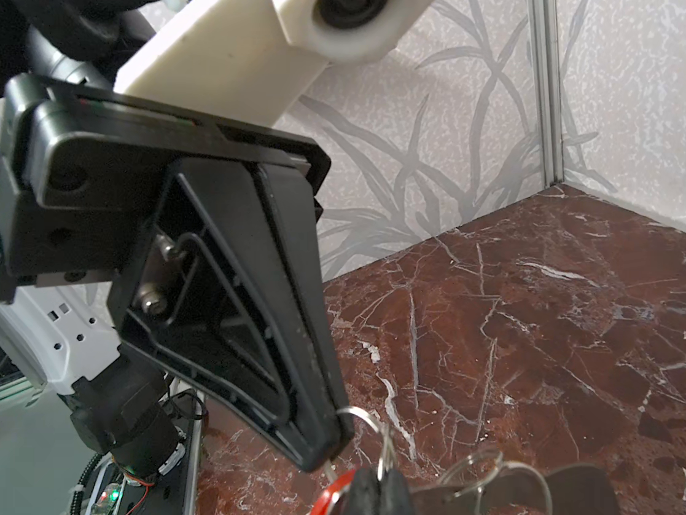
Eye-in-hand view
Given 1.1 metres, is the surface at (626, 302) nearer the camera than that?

Yes.

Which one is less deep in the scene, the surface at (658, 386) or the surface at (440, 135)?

The surface at (658, 386).

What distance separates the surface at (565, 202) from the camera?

0.719 metres.

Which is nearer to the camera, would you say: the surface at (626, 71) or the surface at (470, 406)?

The surface at (470, 406).

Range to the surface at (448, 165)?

0.804 metres.

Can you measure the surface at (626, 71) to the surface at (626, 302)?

0.355 metres.

